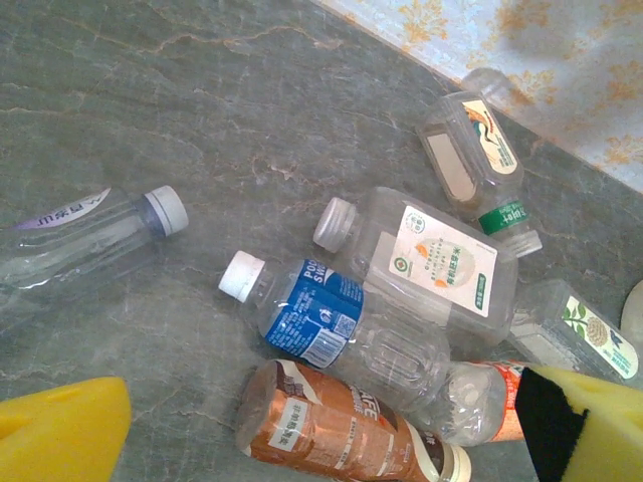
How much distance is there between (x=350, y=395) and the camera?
0.247 m

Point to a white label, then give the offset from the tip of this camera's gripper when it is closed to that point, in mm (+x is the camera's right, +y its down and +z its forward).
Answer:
(432, 261), offset (87, -20, 206)

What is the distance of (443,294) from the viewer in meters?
0.290

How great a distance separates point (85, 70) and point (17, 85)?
5.0cm

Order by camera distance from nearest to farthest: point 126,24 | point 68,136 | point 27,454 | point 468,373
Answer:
1. point 27,454
2. point 468,373
3. point 68,136
4. point 126,24

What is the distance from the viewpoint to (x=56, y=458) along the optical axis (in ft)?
0.242

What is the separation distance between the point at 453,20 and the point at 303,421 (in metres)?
0.410

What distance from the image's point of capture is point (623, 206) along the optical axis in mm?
480

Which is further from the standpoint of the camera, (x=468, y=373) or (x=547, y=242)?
(x=547, y=242)

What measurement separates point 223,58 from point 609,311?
466 mm

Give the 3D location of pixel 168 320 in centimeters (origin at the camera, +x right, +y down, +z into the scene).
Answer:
(-10.3, 5.5, 27.4)

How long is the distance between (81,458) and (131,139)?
11.10 inches

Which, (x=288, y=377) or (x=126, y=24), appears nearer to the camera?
(x=288, y=377)

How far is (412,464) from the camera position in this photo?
25.3 cm

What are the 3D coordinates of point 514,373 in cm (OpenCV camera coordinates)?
(14.4, 9.5, 28.5)

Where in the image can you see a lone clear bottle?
[81,242]

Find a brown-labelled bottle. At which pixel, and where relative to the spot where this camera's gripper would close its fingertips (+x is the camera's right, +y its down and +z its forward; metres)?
(342, 427), offset (0.014, 0.073, 0.134)

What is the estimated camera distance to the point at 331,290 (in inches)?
9.92

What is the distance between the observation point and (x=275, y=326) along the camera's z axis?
0.247m

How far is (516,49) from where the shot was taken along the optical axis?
0.411 metres

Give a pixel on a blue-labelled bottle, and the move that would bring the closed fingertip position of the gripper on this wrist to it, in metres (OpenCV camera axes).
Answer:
[332, 321], offset (0.008, 0.015, 0.152)
